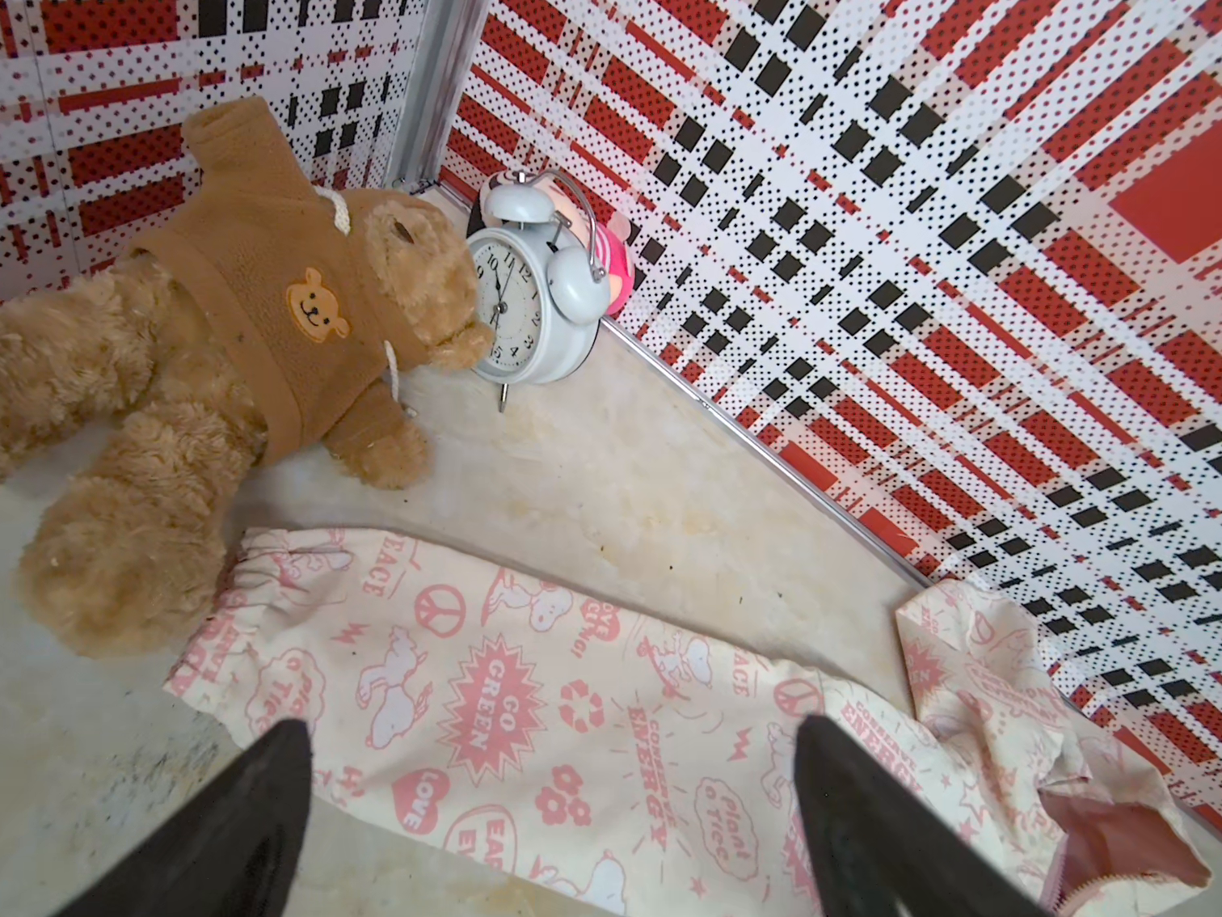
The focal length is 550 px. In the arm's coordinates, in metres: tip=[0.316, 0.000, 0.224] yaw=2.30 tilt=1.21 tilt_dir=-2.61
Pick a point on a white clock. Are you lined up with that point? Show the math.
White clock: at (544, 293)
Going straight down, the gripper lands at: (329, 855)
Gap right in the picture ≈ 0.048 m
Gap up in the picture ≈ 0.275 m
Picture right, in the arm's axes = (cos(yaw), sin(yaw)) = (cos(2.30), sin(2.30)) = (-0.666, 0.746)
Picture up, in the arm's axes = (-sin(yaw), cos(yaw)) = (-0.746, -0.666)
Move = gap right * picture right + gap up * picture up = 0.048 * (-0.666, 0.746) + 0.275 * (-0.746, -0.666) = (-0.237, -0.147) m
Target = tip + move = (0.316, 0.000) + (-0.237, -0.147) = (0.079, -0.147) m
Distance to move = sqrt((-0.237)^2 + (-0.147)^2) = 0.279 m
Lined up (within 0.02 m)? 0.279 >= 0.02, so no
